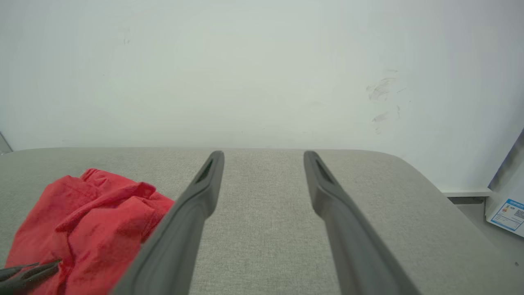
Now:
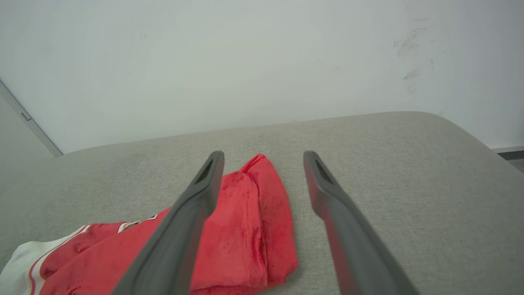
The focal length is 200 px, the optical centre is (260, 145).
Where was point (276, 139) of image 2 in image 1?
[249, 165]
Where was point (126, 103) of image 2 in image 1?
[95, 105]
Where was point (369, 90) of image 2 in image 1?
[341, 126]
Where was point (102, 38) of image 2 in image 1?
[81, 35]
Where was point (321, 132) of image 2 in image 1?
[295, 163]
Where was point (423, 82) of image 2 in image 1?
[390, 126]
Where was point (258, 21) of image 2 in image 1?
[246, 48]
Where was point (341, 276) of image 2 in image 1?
on the gripper
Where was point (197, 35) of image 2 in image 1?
[183, 50]
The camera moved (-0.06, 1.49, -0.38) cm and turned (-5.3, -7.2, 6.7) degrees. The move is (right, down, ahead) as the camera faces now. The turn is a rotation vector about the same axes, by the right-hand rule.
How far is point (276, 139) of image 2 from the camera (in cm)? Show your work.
In image 1: (249, 165)
Lens distortion: small
With the camera's turn undone = (249, 165) rotated by (5.3, 7.2, -6.7) degrees = (275, 146)
Parallax in y = 146 - 139 = 7 px, too small to triangulate
Depth by eye ≈ 41.9 cm
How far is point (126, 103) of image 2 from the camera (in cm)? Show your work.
In image 1: (95, 105)
Lens distortion: too large to triangulate
Depth by eye ≈ 69.6 cm
